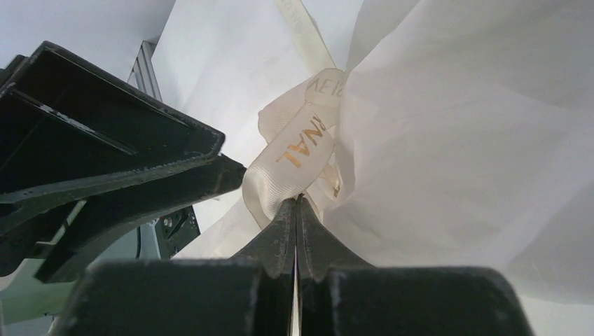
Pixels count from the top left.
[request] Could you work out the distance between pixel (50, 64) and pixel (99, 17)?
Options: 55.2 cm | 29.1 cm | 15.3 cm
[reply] 55.2 cm
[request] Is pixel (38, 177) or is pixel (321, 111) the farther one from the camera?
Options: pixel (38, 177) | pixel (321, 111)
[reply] pixel (321, 111)
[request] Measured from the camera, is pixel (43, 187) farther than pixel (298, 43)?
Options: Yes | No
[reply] No
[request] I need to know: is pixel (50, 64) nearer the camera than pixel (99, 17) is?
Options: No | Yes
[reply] Yes
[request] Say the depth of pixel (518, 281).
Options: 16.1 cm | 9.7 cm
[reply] 16.1 cm
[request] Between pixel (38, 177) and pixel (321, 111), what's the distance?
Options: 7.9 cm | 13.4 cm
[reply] 13.4 cm
